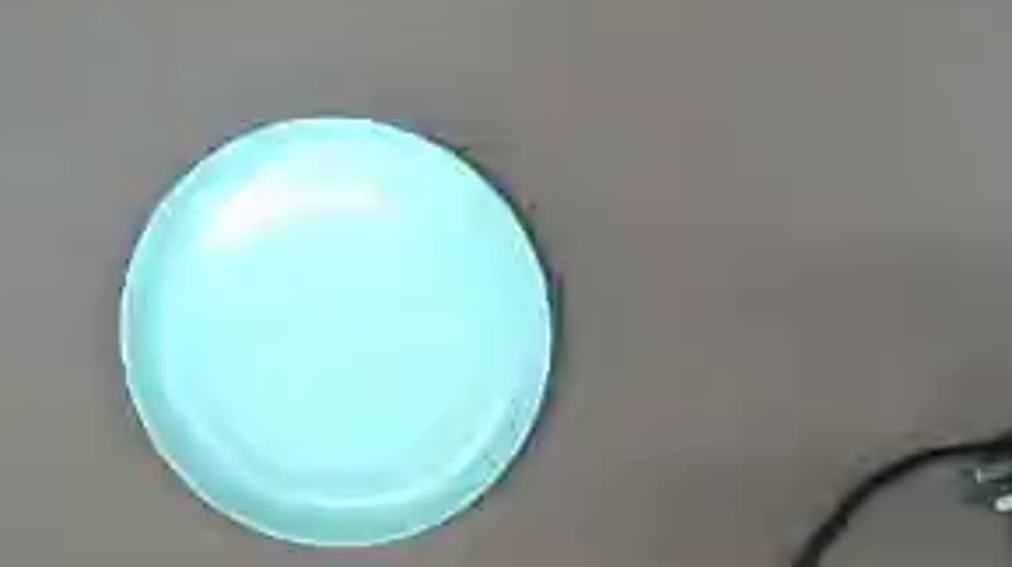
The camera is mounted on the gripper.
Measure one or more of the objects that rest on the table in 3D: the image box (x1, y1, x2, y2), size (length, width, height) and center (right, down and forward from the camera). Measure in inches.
1. light blue plate: [119, 119, 553, 546], [7.1, 7.1, 0.7], [-2.9, 0.9, 23.4] in

